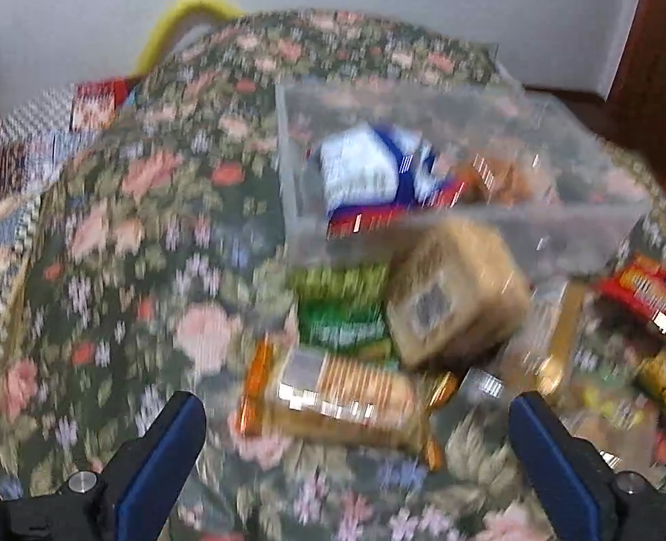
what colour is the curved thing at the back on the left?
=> yellow
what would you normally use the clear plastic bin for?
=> storing or carrying things
Is the gap between the camera and the green packet at (x=340, y=312) smaller than 50 centimeters?
=> Yes.
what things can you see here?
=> a clear plastic bin with some packets in it, more snack-like packets and a brown block-shaped package around it, a flowery cloth and two gripper fingers.
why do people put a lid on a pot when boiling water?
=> it keeps the heat in so the water boils faster.
